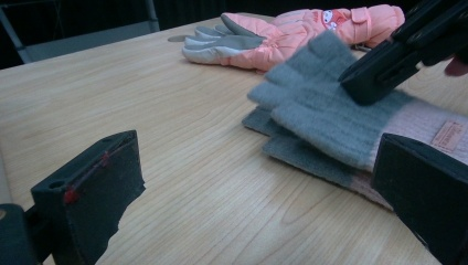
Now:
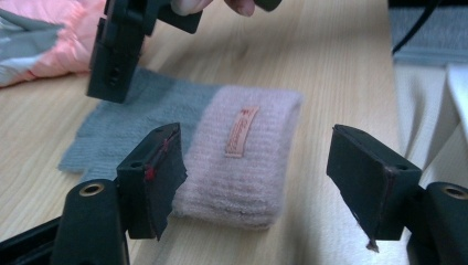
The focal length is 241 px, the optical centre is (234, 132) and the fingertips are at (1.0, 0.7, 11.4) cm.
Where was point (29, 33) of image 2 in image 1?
[240, 36]
